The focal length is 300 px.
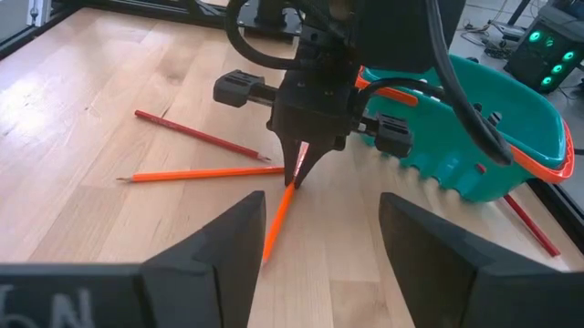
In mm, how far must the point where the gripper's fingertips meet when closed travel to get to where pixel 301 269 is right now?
163

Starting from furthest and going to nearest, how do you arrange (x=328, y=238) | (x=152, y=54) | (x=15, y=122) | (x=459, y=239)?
1. (x=152, y=54)
2. (x=15, y=122)
3. (x=328, y=238)
4. (x=459, y=239)

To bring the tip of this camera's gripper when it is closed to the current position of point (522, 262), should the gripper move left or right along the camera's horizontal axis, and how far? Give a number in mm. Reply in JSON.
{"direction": "right", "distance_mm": 37}

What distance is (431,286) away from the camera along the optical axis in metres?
0.074

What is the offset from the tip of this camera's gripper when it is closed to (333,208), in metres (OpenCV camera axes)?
(0.032, 0.028, 0.200)

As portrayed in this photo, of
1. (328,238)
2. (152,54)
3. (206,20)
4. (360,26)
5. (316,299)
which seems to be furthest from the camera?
(206,20)

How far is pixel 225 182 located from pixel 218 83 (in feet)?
0.327

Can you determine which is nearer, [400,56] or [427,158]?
[400,56]

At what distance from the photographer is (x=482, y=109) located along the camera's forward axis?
40.4cm

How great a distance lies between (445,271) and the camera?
2.69 inches

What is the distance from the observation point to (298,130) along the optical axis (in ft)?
0.742

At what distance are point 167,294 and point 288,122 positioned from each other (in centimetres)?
18.7

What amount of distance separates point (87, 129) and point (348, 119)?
29.1 cm

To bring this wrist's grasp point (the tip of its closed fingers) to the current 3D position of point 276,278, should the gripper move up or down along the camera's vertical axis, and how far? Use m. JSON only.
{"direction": "down", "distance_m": 0.077}

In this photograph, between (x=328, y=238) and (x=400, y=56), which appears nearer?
(x=400, y=56)

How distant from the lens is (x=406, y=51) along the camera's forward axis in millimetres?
170

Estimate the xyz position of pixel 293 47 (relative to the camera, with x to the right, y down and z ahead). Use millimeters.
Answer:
(2, -221, 571)

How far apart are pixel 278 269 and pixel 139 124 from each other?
23.8 cm

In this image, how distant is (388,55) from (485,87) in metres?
0.298

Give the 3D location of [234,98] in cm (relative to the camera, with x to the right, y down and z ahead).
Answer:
(-5.4, -5.9, 27.7)

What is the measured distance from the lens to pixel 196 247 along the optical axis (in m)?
0.067

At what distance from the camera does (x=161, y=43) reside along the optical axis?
0.502 meters

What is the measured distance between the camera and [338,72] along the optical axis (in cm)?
23.9

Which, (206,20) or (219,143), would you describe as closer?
(219,143)

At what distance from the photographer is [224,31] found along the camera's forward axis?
57.7cm

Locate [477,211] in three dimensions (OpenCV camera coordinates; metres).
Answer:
(0.212, 0.056, 0.339)

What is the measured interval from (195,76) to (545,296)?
46.6cm
